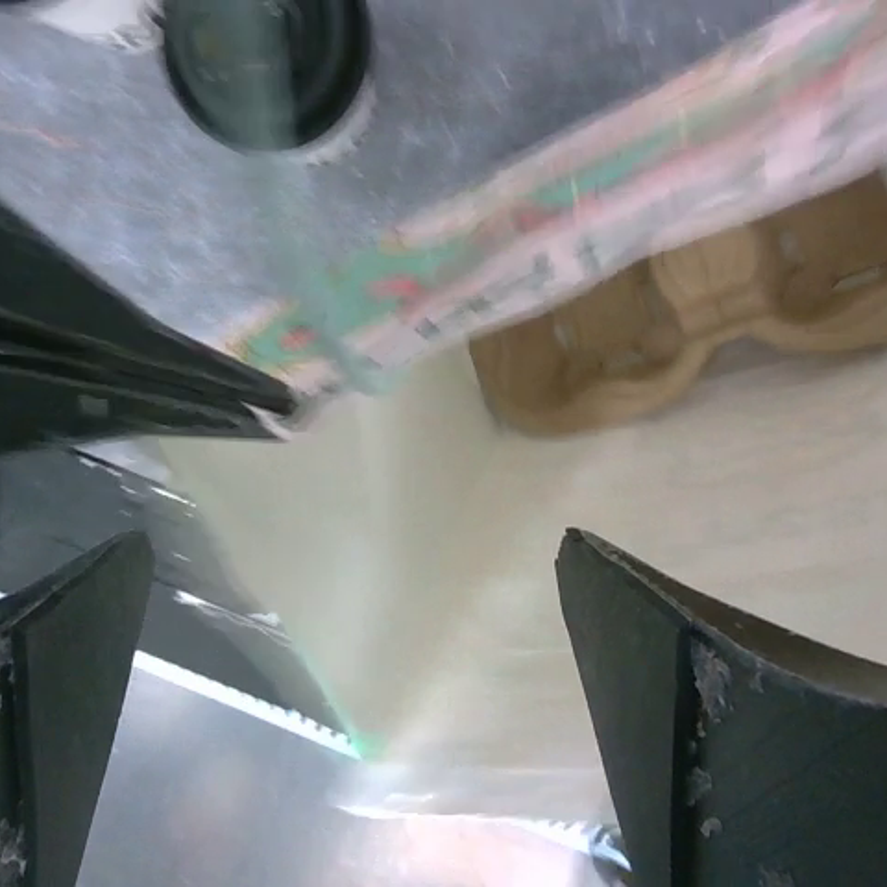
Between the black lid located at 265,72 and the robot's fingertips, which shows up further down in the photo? the robot's fingertips
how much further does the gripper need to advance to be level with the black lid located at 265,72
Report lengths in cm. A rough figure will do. 22
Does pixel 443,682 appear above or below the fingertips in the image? below
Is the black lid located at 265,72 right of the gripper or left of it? left
